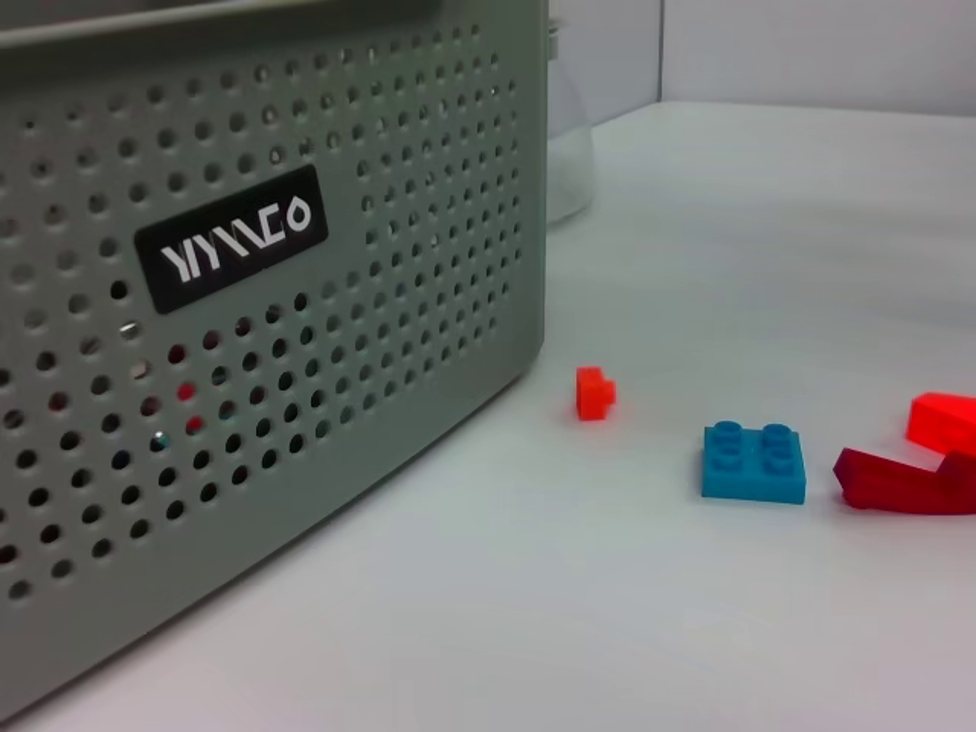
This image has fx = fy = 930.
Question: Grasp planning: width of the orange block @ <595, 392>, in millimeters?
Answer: 16 mm

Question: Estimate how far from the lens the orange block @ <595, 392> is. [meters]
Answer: 0.351 m

